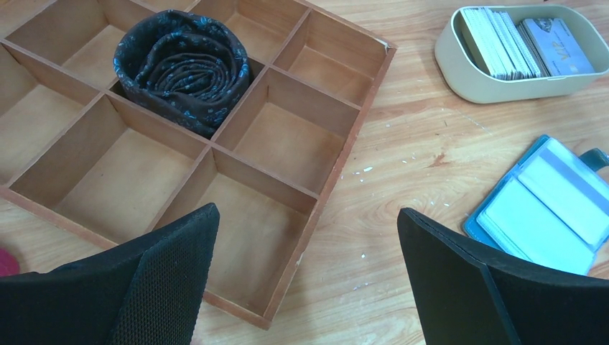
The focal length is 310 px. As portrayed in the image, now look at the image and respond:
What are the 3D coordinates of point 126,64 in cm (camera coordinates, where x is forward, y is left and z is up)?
(20.2, 12.1, 7.3)

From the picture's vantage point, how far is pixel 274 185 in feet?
0.74

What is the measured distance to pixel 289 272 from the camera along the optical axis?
187 millimetres

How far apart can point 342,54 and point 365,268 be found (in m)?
0.21

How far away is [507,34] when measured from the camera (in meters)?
0.32

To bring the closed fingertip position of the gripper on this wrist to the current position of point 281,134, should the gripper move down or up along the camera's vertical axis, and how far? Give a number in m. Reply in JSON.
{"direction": "up", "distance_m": 0.055}

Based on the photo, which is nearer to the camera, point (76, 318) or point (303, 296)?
point (76, 318)

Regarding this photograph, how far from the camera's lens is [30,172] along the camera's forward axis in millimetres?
187

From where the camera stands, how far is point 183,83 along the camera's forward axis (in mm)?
240

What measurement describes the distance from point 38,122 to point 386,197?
0.29 m

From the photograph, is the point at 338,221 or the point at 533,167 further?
the point at 533,167

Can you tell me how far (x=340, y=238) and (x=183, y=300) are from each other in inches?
6.34

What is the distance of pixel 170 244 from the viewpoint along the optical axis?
3.90 inches

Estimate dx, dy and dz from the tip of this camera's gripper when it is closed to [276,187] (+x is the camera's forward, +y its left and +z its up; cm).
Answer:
(7.7, 2.4, 1.0)

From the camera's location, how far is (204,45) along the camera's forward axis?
0.24 m

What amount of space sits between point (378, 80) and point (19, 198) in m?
0.26

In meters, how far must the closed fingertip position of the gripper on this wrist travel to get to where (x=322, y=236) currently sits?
0.11

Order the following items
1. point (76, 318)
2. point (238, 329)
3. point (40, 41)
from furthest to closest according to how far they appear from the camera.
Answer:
point (40, 41) → point (238, 329) → point (76, 318)

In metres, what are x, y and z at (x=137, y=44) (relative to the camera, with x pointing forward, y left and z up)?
(0.210, 0.118, 0.089)

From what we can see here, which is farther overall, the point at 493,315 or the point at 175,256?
the point at 175,256

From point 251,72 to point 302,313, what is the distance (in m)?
0.19

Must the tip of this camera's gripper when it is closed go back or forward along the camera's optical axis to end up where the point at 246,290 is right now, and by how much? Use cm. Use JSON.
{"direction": "forward", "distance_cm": 7.4}

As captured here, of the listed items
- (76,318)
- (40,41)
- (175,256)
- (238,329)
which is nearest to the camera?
(76,318)

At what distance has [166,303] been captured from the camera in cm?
9.8

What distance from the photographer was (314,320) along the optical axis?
9.00 inches

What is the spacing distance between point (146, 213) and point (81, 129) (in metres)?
0.07

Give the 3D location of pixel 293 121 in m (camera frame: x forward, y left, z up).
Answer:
(0.284, 0.015, 0.050)
